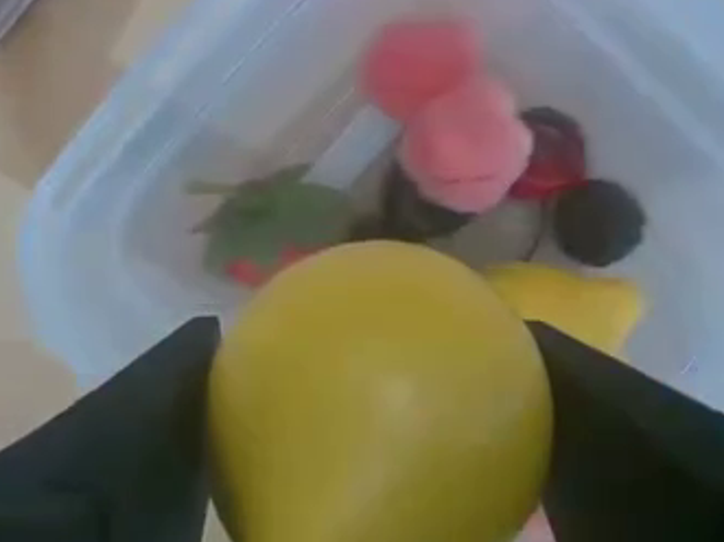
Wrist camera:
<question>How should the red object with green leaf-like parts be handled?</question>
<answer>It should be grasped gently by its red body rather than by its green leaf-like parts.</answer>
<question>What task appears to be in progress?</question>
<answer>The gripper appears to be moving a round yellow object into or out of a container of colourful items.</answer>
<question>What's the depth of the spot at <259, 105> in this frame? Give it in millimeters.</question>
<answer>194 millimeters.</answer>
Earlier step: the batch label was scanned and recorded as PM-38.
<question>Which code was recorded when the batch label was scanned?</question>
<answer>PM-38</answer>
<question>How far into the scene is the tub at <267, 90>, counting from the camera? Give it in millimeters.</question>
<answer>194 millimeters.</answer>
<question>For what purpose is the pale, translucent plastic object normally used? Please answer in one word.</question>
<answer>Storage</answer>
